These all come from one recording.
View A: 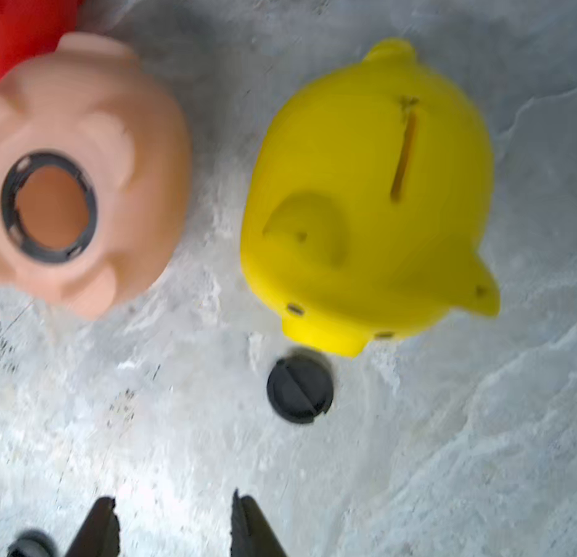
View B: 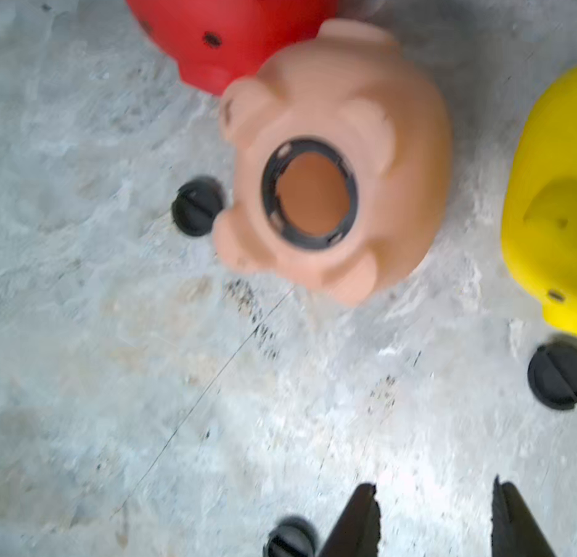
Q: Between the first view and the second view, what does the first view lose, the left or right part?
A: left
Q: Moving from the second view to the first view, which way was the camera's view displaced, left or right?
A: right
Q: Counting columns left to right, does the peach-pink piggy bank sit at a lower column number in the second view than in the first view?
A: no
